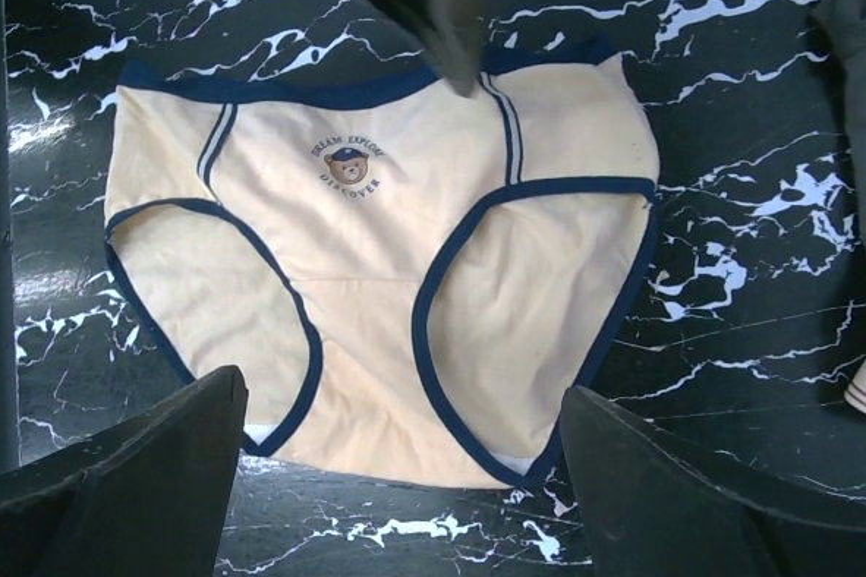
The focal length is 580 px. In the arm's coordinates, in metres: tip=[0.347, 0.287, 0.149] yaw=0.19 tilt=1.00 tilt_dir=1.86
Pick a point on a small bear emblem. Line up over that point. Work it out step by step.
Small bear emblem: at (346, 164)
Going straight down, the gripper lands at: (440, 398)
Gap right in the image ≈ -0.046 m
Gap up in the image ≈ 0.118 m
Image right, in the arm's axes = (cos(yaw), sin(yaw)) = (cos(0.19), sin(0.19)) = (0.982, 0.189)
Image up, in the arm's axes = (-sin(yaw), cos(yaw)) = (-0.189, 0.982)
Move = gap right × image right + gap up × image up = -0.046 × (0.982, 0.189) + 0.118 × (-0.189, 0.982) = (-0.067, 0.107) m
Target = tip + move = (0.347, 0.287) + (-0.067, 0.107) = (0.280, 0.394) m
Distance to move = √((-0.067)² + 0.107²) = 0.126 m
Lined up before the move (within 0.02 m)? 0.126 ≥ 0.02, so no
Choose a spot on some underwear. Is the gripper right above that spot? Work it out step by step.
Underwear: at (412, 259)
Going straight down, the gripper lands at: (440, 398)
Gap right in the image ≈ -0.012 m
Gap up in the image ≈ 0.065 m
Image right, in the arm's axes = (cos(yaw), sin(yaw)) = (cos(0.19), sin(0.19)) = (0.982, 0.189)
Image up, in the arm's axes = (-sin(yaw), cos(yaw)) = (-0.189, 0.982)
Move = gap right × image right + gap up × image up = -0.012 × (0.982, 0.189) + 0.065 × (-0.189, 0.982) = (-0.024, 0.062) m
Target = tip + move = (0.347, 0.287) + (-0.024, 0.062) = (0.323, 0.349) m
Distance to move = √((-0.024)² + 0.062²) = 0.066 m
Lined up (within 0.02 m)? 0.066 ≥ 0.02, so no
